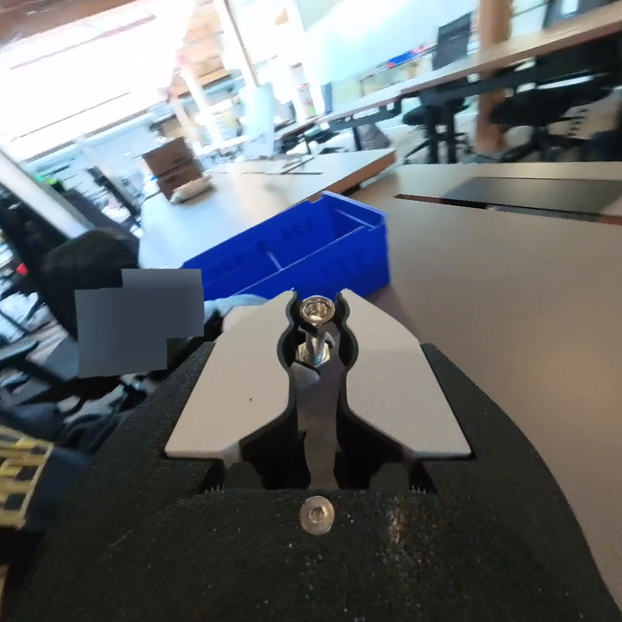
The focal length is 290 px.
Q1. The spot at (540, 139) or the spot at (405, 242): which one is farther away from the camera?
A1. the spot at (540, 139)

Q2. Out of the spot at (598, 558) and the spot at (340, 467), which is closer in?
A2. the spot at (598, 558)

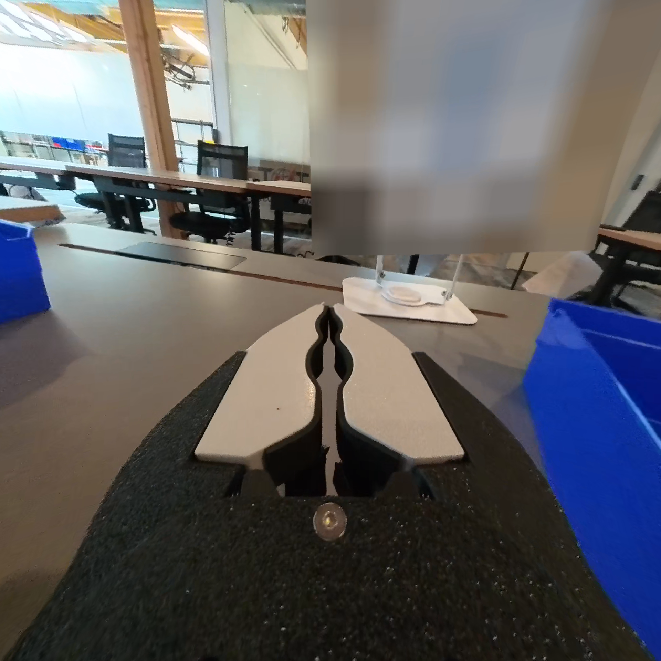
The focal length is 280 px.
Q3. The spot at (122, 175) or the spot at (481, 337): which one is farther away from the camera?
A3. the spot at (122, 175)

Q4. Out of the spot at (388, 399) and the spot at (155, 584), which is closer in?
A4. the spot at (155, 584)

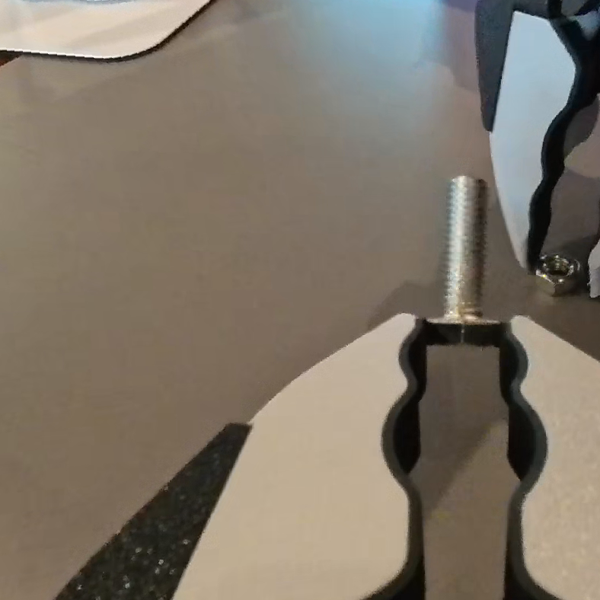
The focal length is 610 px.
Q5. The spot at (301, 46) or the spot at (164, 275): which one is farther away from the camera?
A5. the spot at (301, 46)

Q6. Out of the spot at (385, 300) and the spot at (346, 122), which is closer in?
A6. the spot at (385, 300)

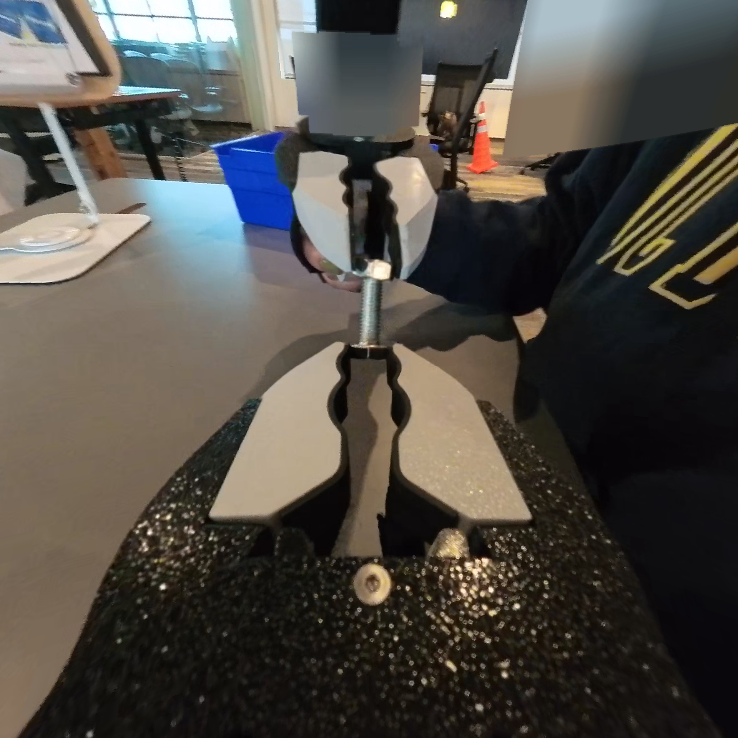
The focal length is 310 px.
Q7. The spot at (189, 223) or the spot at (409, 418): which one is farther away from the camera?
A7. the spot at (189, 223)

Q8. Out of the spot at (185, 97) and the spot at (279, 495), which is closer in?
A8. the spot at (279, 495)

